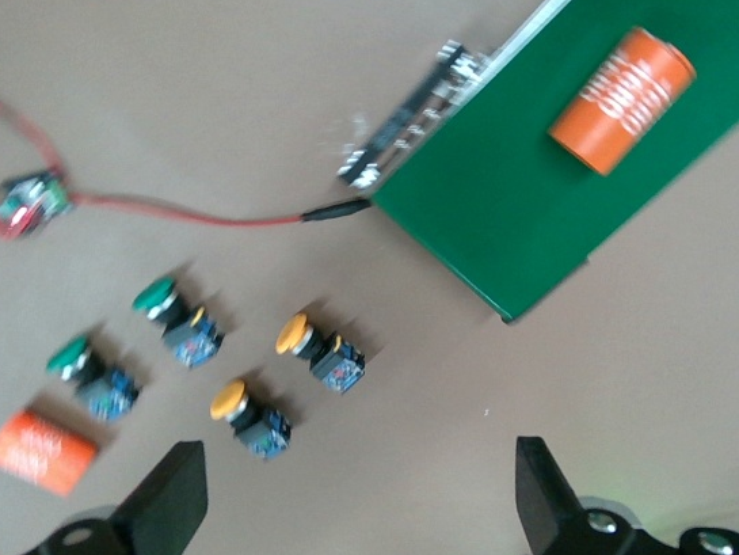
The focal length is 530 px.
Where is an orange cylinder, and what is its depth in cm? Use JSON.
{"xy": [644, 75], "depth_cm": 32.2}
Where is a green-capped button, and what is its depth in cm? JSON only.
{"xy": [151, 299], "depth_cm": 44.1}
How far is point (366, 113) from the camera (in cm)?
41.5
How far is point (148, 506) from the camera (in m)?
0.115
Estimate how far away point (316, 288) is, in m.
0.474
